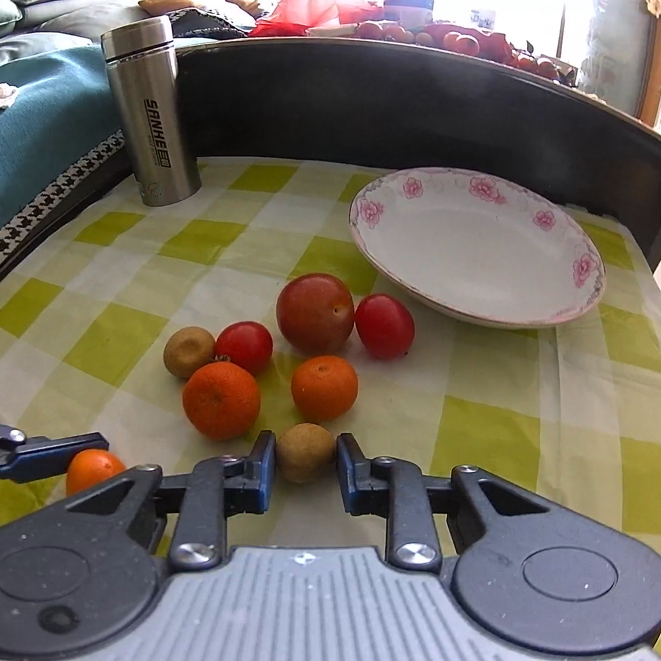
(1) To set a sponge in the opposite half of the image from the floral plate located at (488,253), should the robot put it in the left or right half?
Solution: left
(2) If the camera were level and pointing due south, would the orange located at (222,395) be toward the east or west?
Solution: east
